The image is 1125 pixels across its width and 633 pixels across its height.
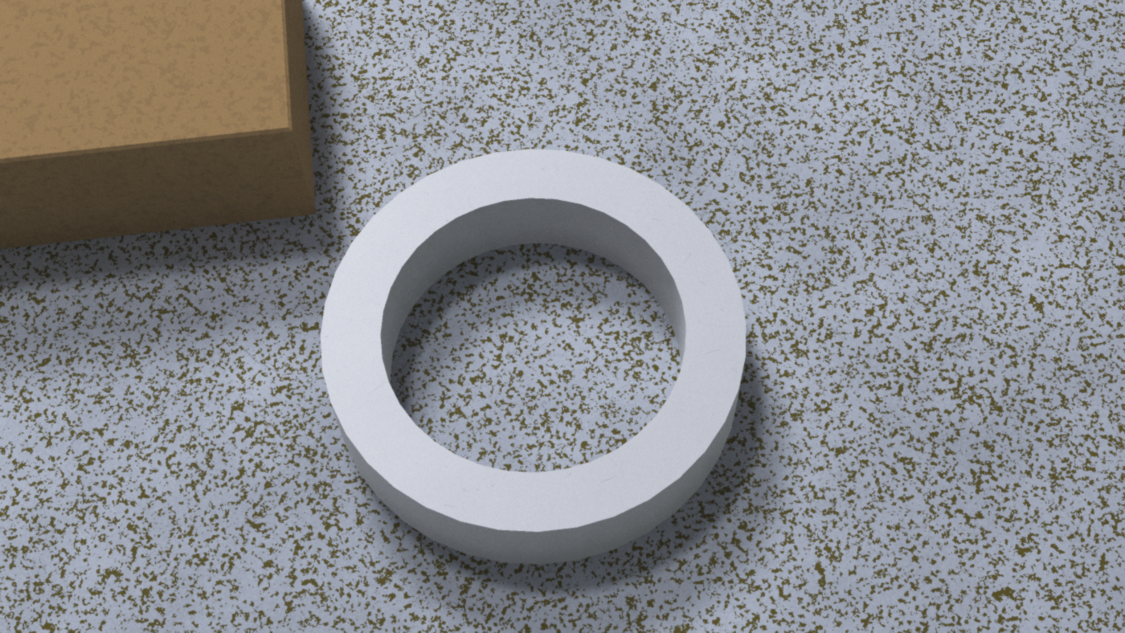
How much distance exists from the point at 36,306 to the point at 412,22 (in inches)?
5.25

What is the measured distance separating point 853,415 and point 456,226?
0.372 feet

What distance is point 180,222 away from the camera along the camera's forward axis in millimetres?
468

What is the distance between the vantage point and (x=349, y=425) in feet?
1.374

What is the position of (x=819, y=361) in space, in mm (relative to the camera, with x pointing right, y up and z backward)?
(67, -12, -451)

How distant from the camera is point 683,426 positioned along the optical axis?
0.417 metres

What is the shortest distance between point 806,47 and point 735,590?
0.536ft

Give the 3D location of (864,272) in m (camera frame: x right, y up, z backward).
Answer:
(0.081, 0.012, -0.463)

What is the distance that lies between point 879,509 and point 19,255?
0.239m

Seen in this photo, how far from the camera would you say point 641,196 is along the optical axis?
446 millimetres

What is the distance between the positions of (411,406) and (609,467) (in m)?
0.062

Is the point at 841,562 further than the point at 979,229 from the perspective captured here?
No

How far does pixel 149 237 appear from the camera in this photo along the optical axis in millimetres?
471

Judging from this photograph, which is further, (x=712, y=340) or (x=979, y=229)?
(x=979, y=229)

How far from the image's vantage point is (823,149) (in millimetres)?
480

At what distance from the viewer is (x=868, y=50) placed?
495mm

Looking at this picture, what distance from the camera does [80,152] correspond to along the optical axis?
1.421 feet

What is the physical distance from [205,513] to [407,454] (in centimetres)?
5.9

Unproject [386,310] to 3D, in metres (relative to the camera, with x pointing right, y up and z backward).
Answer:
(-0.044, 0.002, -0.436)

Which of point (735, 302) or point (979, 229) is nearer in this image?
point (735, 302)

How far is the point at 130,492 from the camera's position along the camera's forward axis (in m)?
0.438
